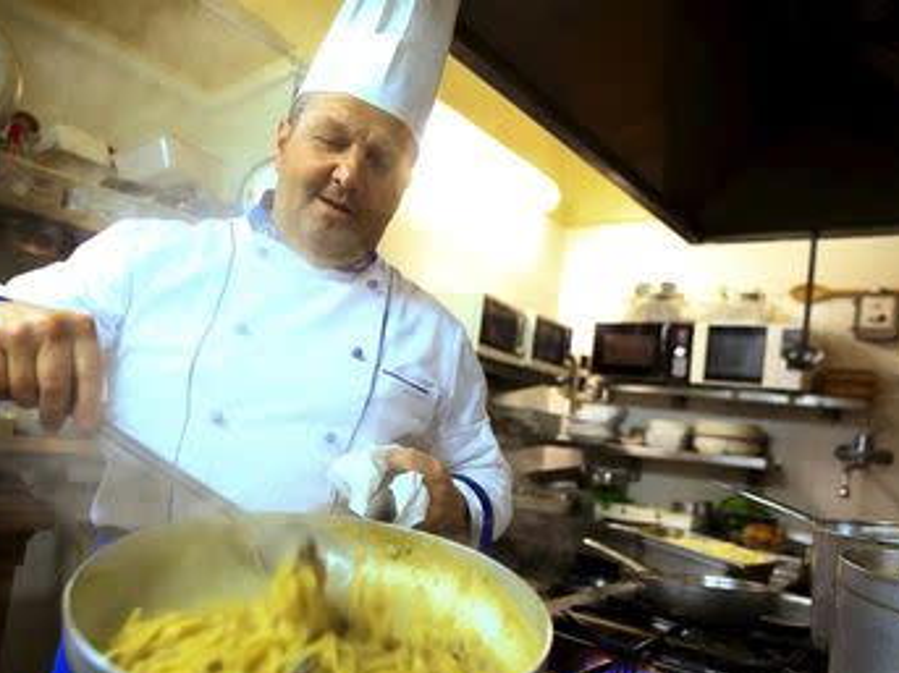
the dish towel width, estimated	0.11 m
distance the cooked pasta at (307, 653) to the dish towel at (378, 488)	0.29 m
the dish towel camera distance	0.97 m
